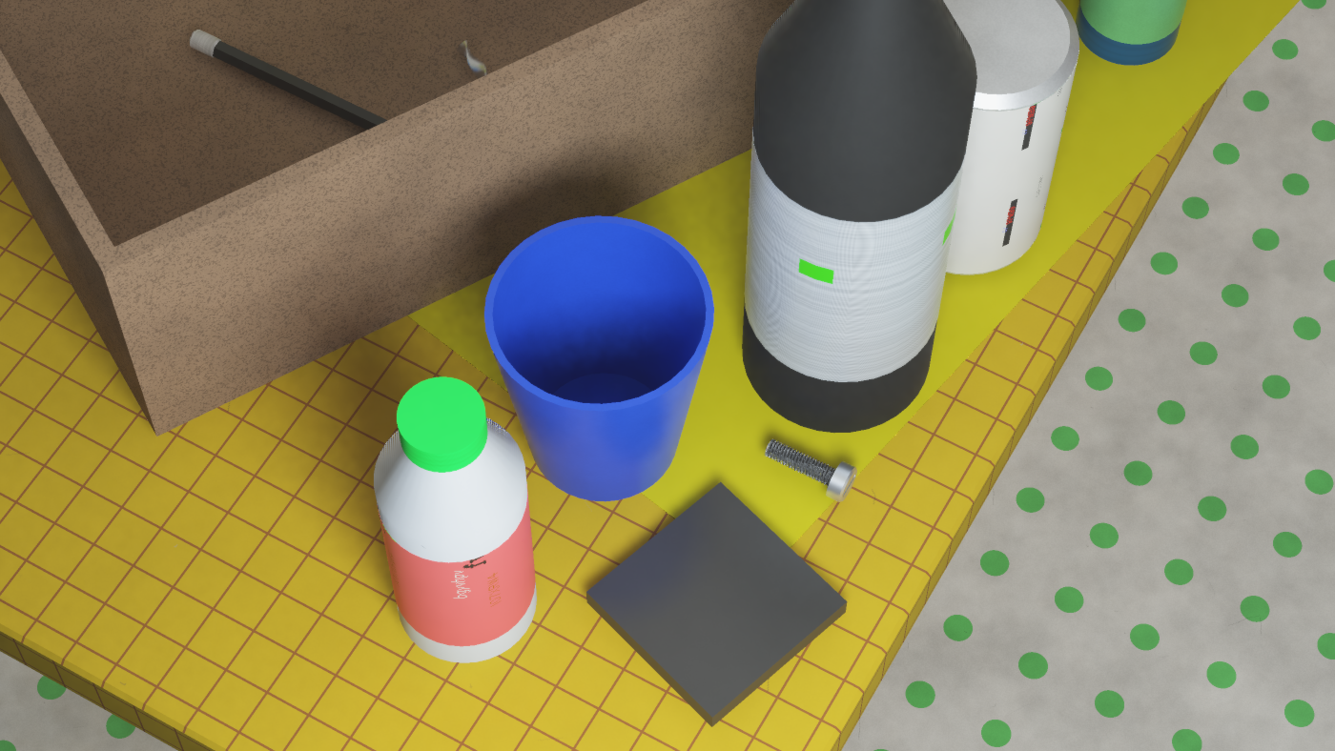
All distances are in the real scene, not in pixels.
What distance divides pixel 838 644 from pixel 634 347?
0.14 m

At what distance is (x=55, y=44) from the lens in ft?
3.82

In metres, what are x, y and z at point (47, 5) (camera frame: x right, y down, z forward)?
(-0.269, -0.161, 1.174)

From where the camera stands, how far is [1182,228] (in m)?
1.99

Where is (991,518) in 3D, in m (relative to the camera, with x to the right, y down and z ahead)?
(0.223, 0.099, 1.867)

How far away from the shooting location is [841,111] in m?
0.90

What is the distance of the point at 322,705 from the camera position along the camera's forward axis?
1.01m

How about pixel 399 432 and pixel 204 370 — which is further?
pixel 204 370

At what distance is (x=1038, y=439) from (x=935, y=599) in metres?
0.15

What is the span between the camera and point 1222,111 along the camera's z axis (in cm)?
204.3

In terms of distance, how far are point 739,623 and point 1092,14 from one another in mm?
319

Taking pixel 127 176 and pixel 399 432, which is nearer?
pixel 399 432

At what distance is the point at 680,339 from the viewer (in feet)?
3.39

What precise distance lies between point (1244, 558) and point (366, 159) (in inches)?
39.91

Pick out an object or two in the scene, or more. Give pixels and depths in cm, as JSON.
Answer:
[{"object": "bolt", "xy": [815, 469], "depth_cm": 105.1}, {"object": "bottle", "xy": [456, 524], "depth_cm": 93.1}]

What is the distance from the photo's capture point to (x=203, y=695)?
101.3cm

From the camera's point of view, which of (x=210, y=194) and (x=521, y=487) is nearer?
(x=521, y=487)

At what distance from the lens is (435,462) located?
90.9 cm
